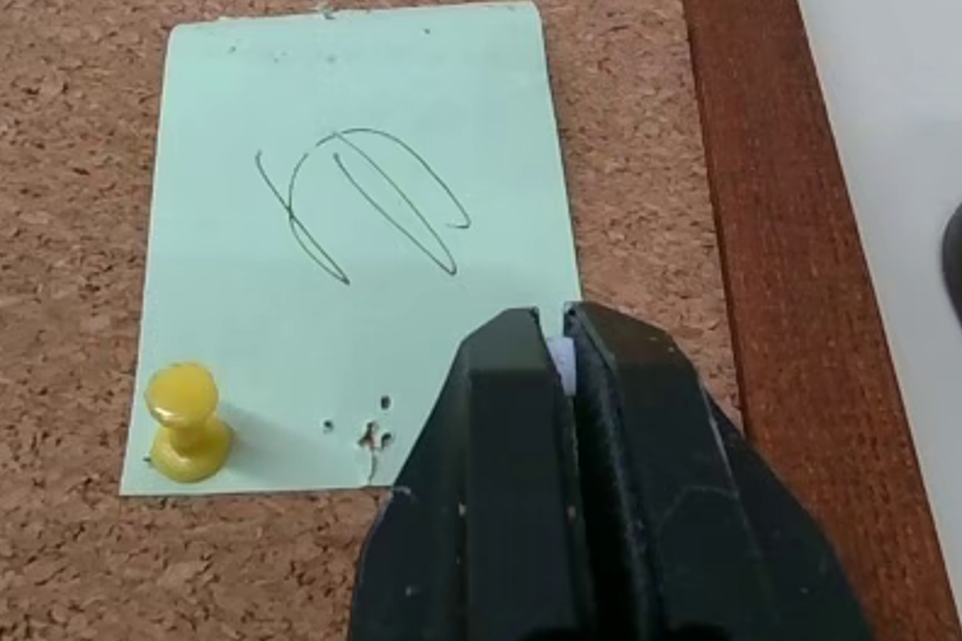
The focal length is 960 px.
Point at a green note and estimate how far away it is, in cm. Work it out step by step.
Pixel: (358, 202)
Opposite edges: (149, 258), (572, 237)
Apparent size = √((572 − 149)² + (258 − 237)²) = 424 px
Actual size ≈ 4.9 cm
Depth = focal length × actual size / apparent size = 960 × 4.9 / 424 = 11.1 cm
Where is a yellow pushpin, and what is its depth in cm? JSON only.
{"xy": [190, 445], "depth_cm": 9.4}
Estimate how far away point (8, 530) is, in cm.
9.1
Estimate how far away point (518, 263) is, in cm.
11.2
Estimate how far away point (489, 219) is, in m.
0.12
